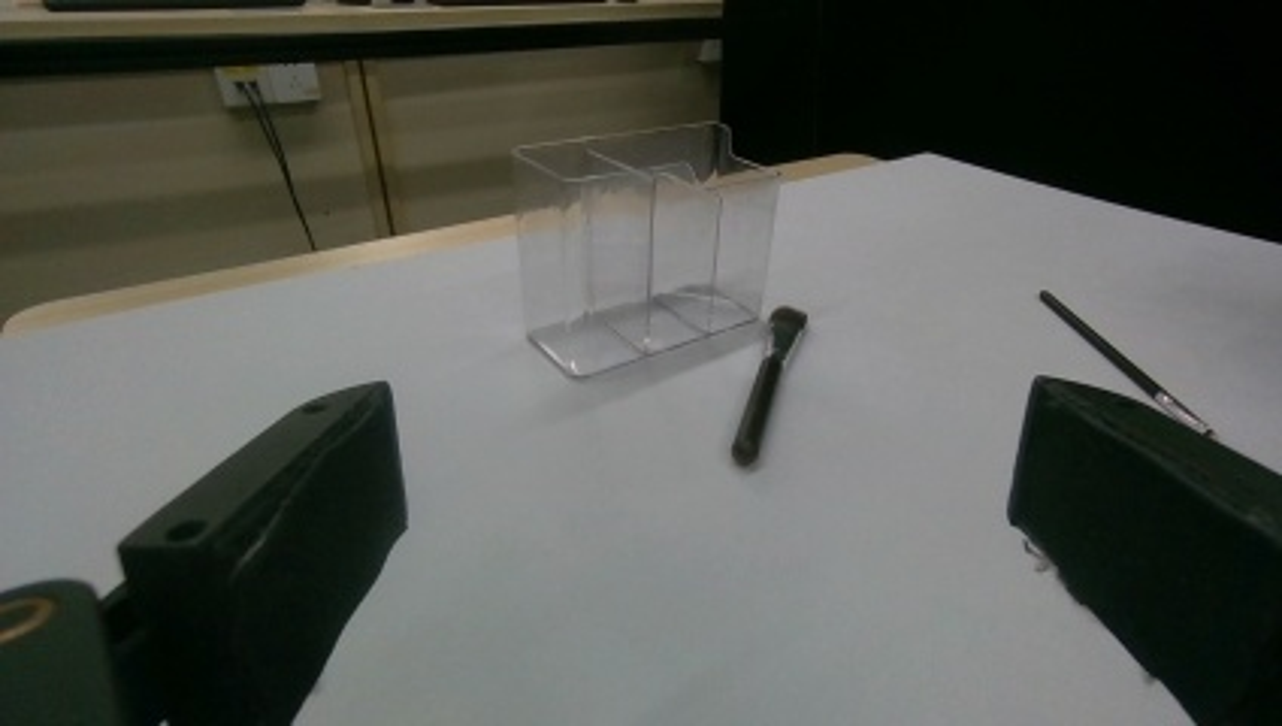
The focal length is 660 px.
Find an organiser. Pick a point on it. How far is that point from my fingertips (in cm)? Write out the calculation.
Where the fingertips would meet: pixel (698, 407), depth ≈ 11.4 cm
Organiser: pixel (642, 204), depth ≈ 29.5 cm
Forward = object depth - fingertip depth = 29.5 - 11.4 = 18.1 cm
Right of the fingertips ≈ -1.0 cm
Down from the fingertips ≈ -7.9 cm
Total distance = √(forward² + right² + down²) = √(18.1² + (-1.0)² + (-7.9)²) = 19.8 cm
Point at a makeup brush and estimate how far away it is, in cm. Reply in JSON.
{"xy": [784, 319], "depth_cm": 36.8}
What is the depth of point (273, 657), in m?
0.061
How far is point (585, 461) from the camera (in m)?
0.275
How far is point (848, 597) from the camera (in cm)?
22.0
